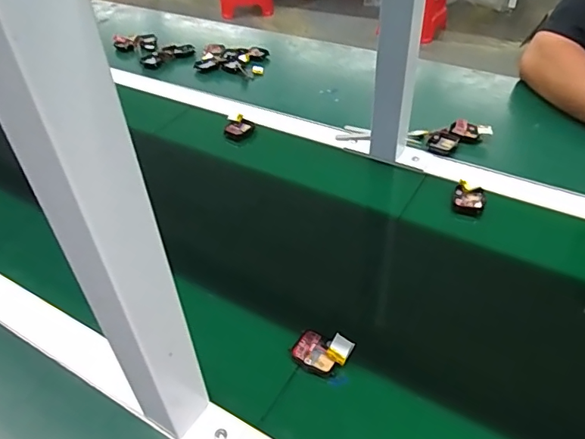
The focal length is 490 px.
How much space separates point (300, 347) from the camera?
453 millimetres

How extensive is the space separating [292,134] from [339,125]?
8.1cm

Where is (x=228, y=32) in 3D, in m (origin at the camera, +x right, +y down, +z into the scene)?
(-0.137, -0.398, 1.043)

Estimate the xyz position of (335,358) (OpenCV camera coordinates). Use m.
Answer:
(0.038, 0.123, 0.437)

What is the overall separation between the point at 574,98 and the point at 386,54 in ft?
1.102

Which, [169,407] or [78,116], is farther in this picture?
[169,407]

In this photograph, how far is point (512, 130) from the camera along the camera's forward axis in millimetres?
762

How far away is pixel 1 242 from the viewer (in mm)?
596

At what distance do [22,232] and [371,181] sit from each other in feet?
1.490

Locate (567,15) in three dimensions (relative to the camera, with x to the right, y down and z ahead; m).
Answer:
(0.430, -0.319, 0.770)

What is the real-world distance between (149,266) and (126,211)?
0.043 metres

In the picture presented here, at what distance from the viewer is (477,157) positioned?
0.682m

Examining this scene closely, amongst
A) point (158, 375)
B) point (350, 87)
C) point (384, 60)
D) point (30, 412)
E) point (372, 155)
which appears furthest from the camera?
point (350, 87)

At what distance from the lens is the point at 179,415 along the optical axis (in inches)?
15.35

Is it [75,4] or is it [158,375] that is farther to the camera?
[158,375]

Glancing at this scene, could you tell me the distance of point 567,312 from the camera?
0.918m

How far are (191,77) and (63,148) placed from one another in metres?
0.736

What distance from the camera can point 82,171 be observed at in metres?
0.232

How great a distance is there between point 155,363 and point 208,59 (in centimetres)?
72.0

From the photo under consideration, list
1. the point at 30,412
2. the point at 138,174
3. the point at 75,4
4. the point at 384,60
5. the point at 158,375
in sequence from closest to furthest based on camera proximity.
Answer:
the point at 75,4 → the point at 138,174 → the point at 158,375 → the point at 30,412 → the point at 384,60

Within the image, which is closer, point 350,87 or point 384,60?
point 384,60

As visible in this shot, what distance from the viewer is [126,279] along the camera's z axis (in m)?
0.281

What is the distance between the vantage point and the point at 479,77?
84.7 centimetres
